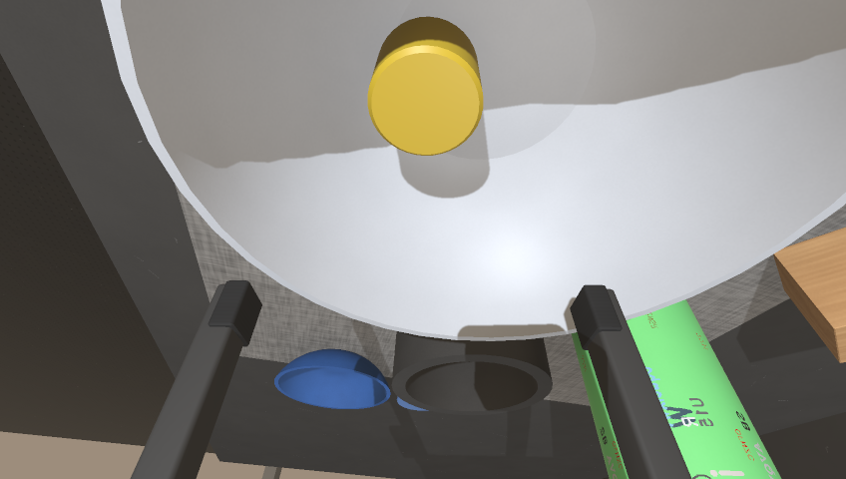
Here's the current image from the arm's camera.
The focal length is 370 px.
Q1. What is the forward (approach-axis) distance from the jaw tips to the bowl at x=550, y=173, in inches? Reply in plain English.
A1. The fingertips would draw level with the bowl at x=550, y=173 after a forward move of 2.0 in.

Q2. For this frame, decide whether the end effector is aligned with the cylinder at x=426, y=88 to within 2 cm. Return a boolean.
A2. False

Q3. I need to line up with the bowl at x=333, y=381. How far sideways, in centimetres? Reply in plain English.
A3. Measured left/right from the fingertips, the bowl at x=333, y=381 sits 7.6 cm to the left.

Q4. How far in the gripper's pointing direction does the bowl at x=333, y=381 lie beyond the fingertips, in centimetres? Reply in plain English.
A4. The remaining forward travel before the fingers are even with the bowl at x=333, y=381 is 5.5 cm.

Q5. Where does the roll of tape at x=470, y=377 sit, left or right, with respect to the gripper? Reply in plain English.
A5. To grasp the roll of tape at x=470, y=377, the jaws have to slide right.

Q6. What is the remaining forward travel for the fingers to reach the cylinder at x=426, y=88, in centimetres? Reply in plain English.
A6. Along where the gripper points, the separation between its tips and the cylinder at x=426, y=88 is 3.2 cm.

